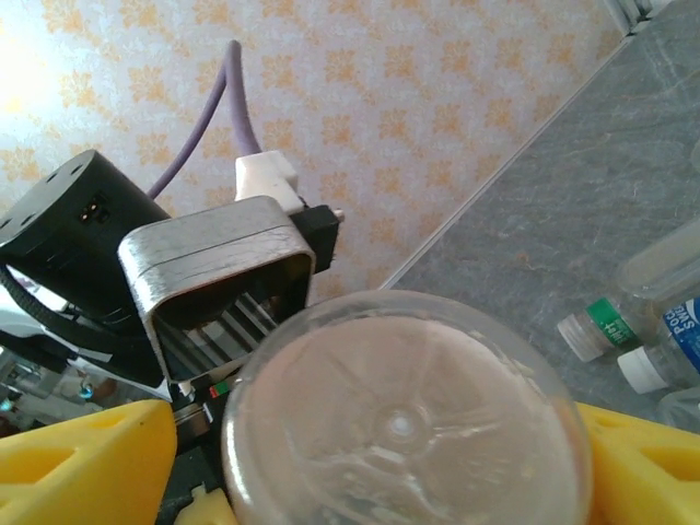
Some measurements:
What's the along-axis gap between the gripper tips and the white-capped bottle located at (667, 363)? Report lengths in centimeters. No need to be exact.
17 cm.
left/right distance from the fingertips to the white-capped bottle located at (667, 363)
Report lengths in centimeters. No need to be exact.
Should be 22 cm right.
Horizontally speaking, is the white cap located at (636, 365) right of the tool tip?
yes
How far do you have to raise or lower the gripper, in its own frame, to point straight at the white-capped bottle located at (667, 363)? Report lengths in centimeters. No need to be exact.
Go 13 cm down.
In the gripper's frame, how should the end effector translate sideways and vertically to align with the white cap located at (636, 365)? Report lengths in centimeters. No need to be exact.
Go 21 cm right and 13 cm down.
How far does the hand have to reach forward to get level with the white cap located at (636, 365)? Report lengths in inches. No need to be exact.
Approximately 7 in.
